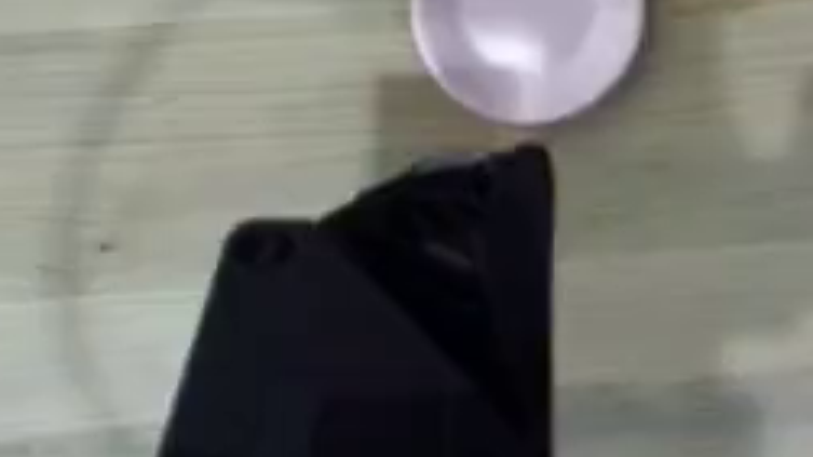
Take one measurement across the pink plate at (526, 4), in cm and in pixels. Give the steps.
Real size ≈ 7.8 cm
Edges: (412, 9), (642, 9)
Size in the image = 642 − 412 = 230 px
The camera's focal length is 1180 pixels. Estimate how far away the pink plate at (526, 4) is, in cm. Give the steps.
Depth = focal length × real size / size in the image = 1180 × 7.8 / 230 = 40.0 cm
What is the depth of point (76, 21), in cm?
40.2
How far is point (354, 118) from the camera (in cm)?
40.9
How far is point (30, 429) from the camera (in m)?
0.405
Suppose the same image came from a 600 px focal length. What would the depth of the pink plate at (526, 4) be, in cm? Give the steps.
Depth = focal length × real size / size in the image = 600 × 7.8 / 230 = 20.3 cm
